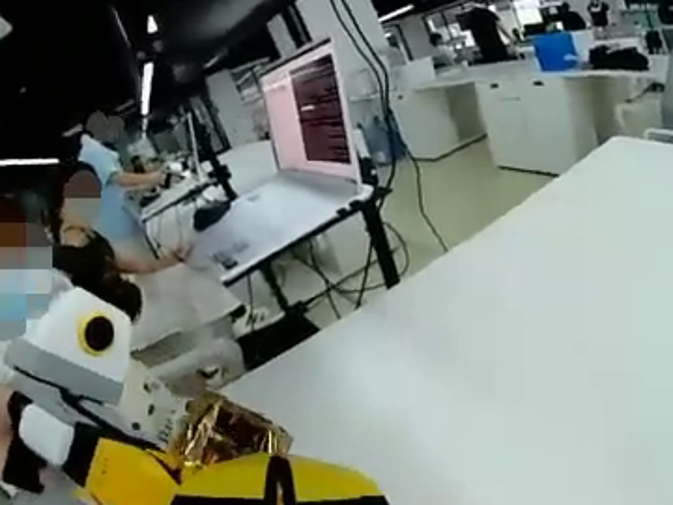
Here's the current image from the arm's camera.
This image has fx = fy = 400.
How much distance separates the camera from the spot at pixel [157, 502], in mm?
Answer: 116 mm.
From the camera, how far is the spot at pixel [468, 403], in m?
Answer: 0.356 m.
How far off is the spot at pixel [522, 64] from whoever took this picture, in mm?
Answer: 2979 mm.
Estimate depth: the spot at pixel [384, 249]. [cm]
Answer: 84.1 cm.
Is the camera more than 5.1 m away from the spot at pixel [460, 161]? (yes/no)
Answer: No.
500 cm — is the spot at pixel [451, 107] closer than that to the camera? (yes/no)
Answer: Yes.
